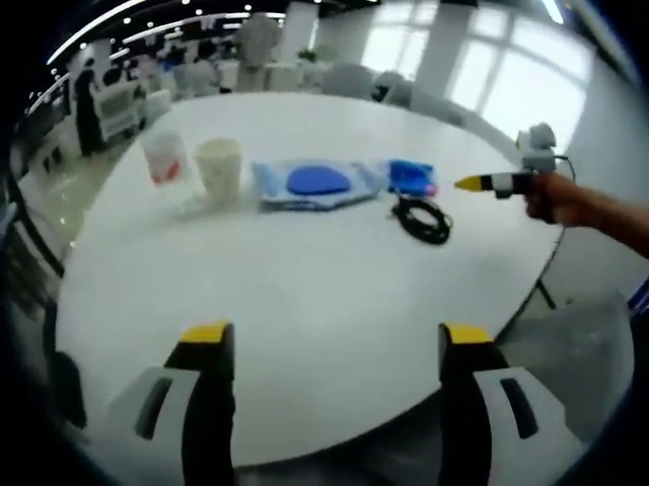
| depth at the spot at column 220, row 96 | 0.728 metres |
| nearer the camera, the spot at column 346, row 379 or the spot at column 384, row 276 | the spot at column 346, row 379 |
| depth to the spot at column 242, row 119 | 0.526 metres |
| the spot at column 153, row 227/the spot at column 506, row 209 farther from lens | the spot at column 506, row 209 |
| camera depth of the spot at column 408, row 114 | 1.076 metres |
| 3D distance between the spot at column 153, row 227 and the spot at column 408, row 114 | 1.318 metres |
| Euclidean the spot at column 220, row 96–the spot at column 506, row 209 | 1.230 metres |
